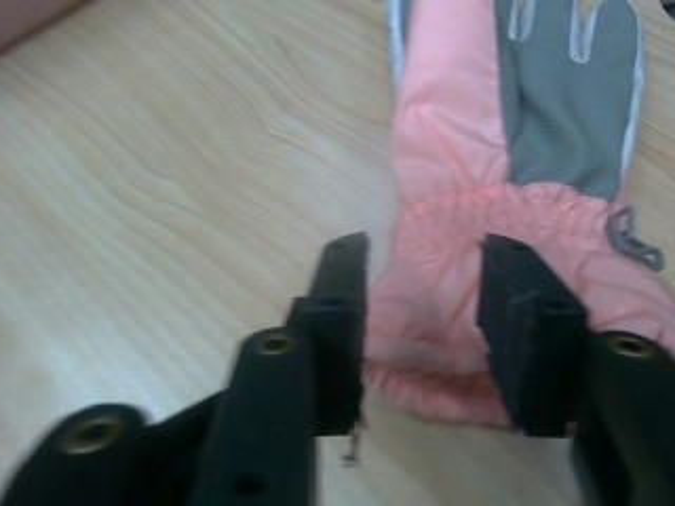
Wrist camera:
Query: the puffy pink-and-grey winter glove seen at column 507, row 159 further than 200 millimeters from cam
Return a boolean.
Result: false
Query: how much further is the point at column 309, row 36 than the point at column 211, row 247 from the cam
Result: 52 millimeters
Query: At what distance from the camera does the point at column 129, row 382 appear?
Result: 176 millimeters
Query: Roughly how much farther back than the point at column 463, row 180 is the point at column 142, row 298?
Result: 43 millimeters
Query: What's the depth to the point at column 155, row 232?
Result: 206 millimeters
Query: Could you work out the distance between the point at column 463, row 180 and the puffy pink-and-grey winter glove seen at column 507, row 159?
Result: 18 millimeters
